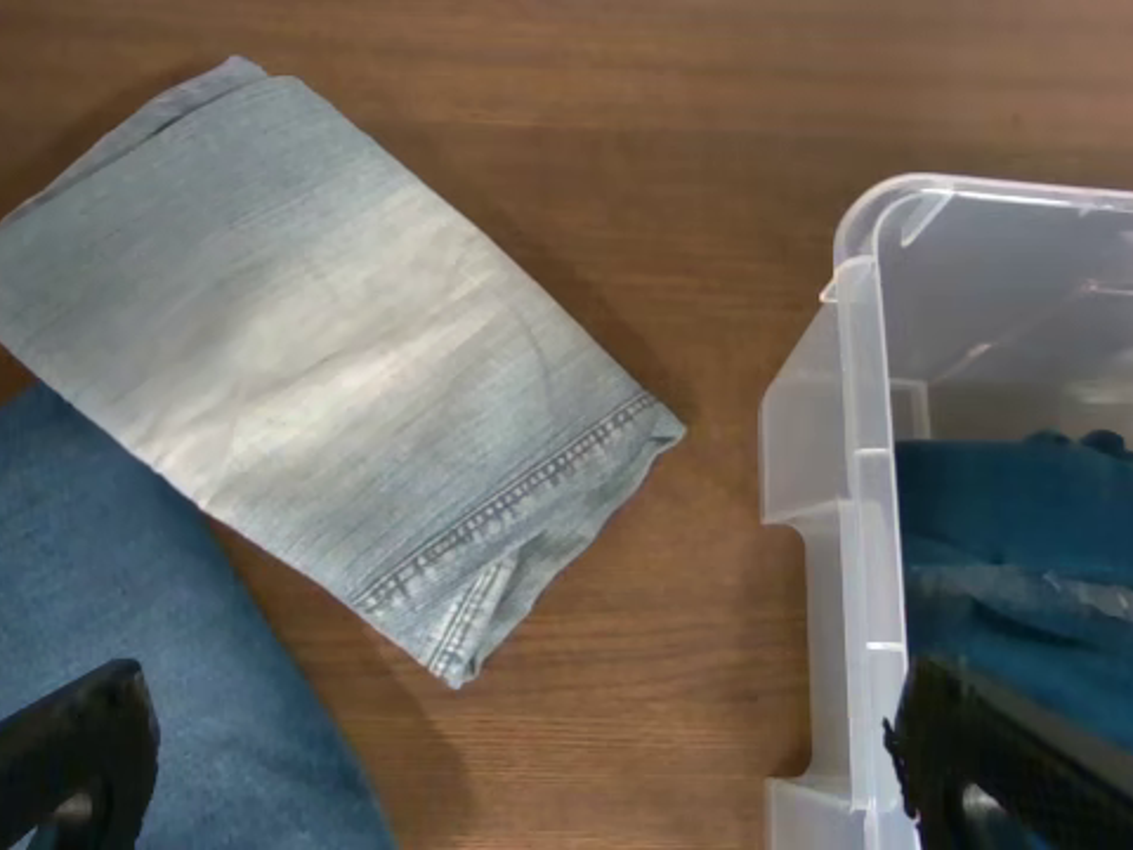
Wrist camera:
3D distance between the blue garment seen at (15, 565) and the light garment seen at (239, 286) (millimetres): 128
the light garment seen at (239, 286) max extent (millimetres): 251
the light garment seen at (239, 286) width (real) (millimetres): 165
